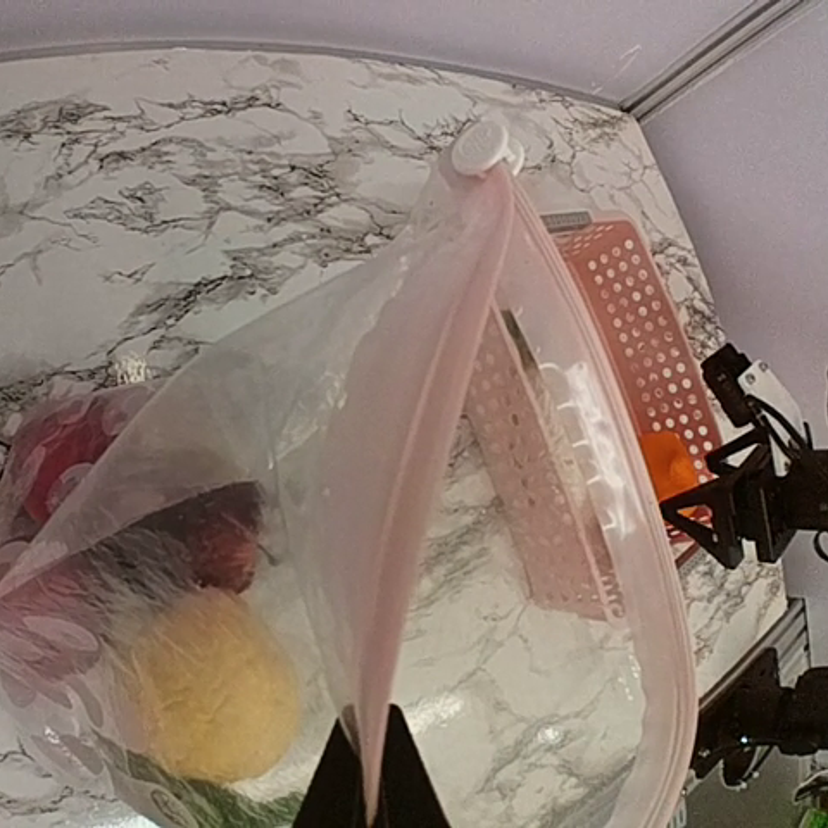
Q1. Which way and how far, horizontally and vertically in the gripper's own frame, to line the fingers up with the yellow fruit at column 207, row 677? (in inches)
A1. left: 2.3, down: 2.9

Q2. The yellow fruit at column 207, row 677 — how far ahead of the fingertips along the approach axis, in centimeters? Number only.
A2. 7.2

